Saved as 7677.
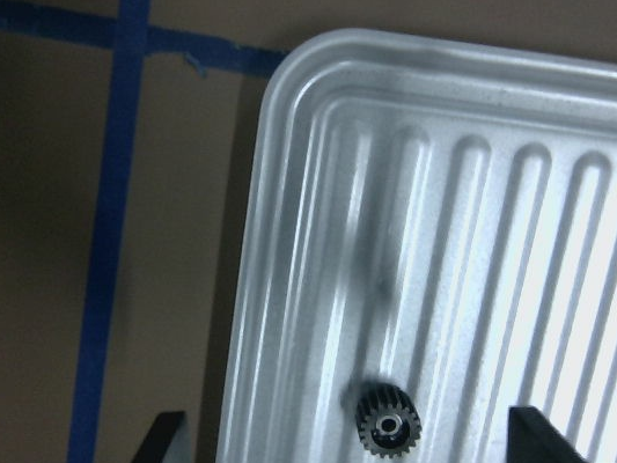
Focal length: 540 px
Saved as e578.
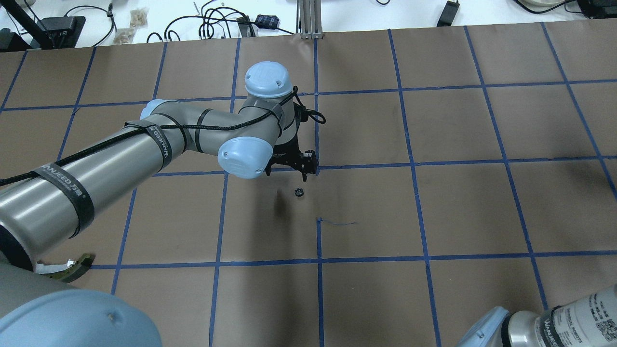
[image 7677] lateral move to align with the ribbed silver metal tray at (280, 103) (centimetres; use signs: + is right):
-2.0
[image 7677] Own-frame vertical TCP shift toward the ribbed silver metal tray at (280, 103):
up
